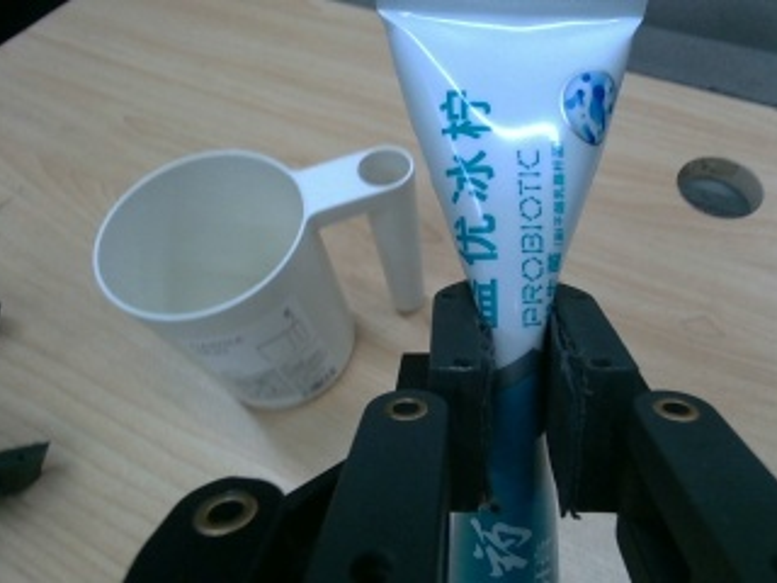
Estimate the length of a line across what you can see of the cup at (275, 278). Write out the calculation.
True size ≈ 12.5 cm
Endpoints: (98, 283), (419, 274)
Apparent size = √((419 - 98)² + (283 - 274)²) = 321 px
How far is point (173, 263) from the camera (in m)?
0.225
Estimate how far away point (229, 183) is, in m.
0.215
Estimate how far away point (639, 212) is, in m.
0.308
